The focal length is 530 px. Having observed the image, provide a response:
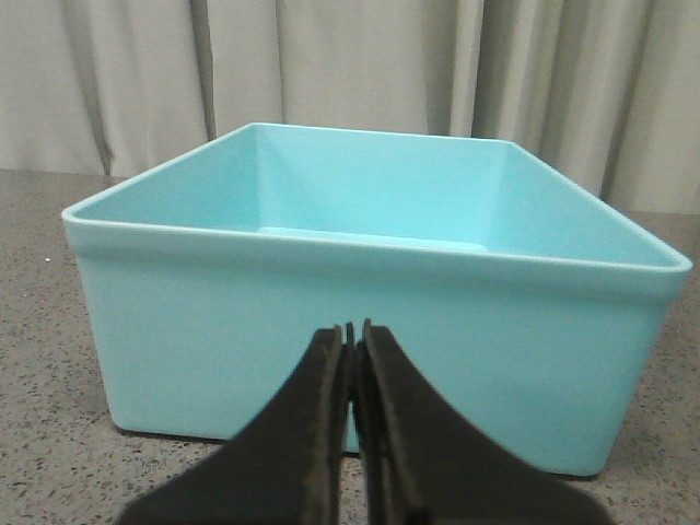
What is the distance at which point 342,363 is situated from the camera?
110 millimetres

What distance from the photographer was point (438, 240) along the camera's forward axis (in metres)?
0.52

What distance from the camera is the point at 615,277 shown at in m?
0.19

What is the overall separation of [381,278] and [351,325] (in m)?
0.02

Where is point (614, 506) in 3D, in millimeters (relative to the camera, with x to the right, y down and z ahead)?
(108, 110, 222)

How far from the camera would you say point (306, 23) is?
65.0 centimetres

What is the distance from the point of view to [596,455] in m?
0.23

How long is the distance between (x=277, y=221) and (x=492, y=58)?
13.84 inches

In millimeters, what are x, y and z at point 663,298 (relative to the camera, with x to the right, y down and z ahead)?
(114, 22, 197)

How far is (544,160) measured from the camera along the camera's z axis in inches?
28.47

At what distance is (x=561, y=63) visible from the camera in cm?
68.2

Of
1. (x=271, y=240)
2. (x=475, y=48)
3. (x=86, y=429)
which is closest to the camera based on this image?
(x=271, y=240)

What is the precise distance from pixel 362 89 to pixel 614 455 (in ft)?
1.67

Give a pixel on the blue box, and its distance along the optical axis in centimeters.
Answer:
[371, 287], 20.3 centimeters

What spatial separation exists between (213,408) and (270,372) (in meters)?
0.03

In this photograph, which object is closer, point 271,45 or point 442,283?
point 442,283

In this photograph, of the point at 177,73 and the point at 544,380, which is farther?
the point at 177,73

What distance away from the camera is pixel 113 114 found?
0.68m
